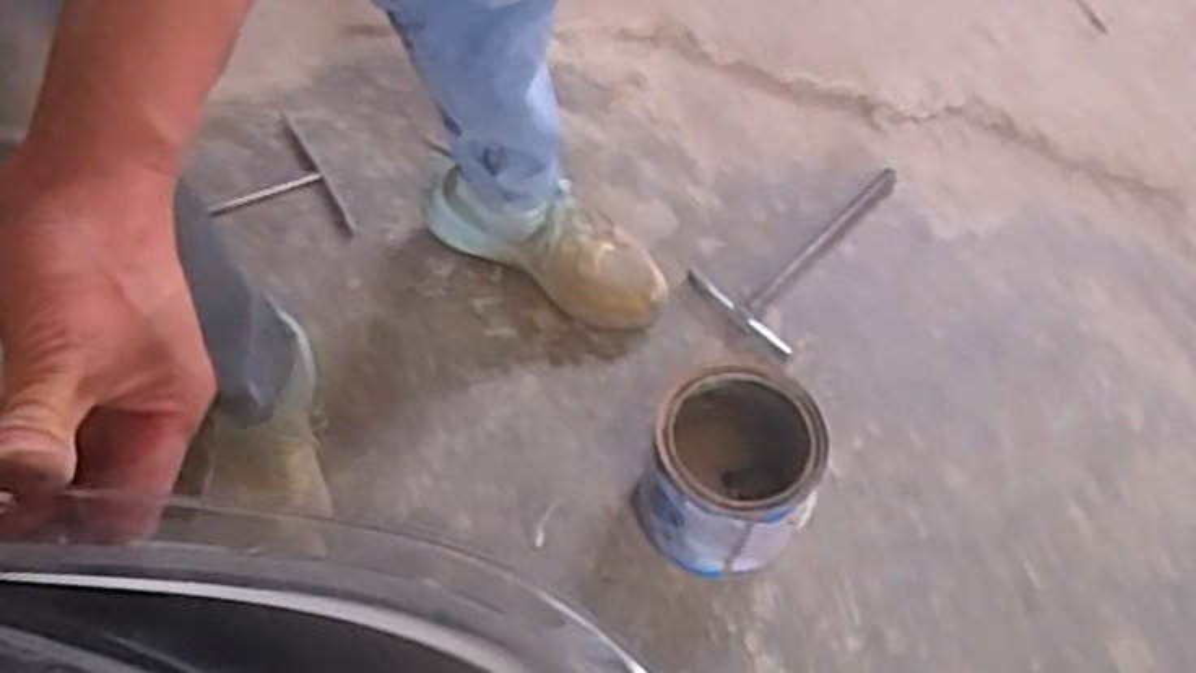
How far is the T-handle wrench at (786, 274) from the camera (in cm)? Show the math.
Edges: (688, 284), (897, 176)
Real size across the line of sight ≈ 27.6 cm
Size in the image = √((897 - 688)² + (284 - 176)²) = 235 px
Focal length ≈ 1150 px
Distance from the camera = focal length × real size / size in the image = 1150 × 27.6 / 235 = 135.1 cm
